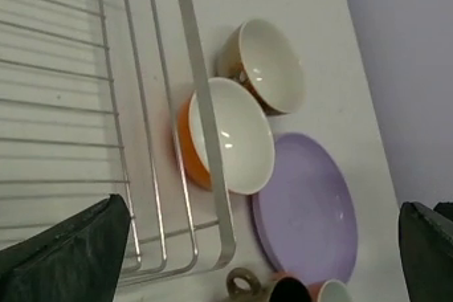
Input: Is the bowl located at column 247, row 141 beyond a 60cm straight-line reach from the fingertips of the gripper? (yes/no)
Output: no
Input: which way does the dish rack located at column 32, row 57 move in the image to get to the bowl located at column 247, row 141, up or down?
Output: down
Input: As the image shows it, is the bowl located at column 247, row 141 left or right of the dish rack located at column 32, row 57?
Output: right
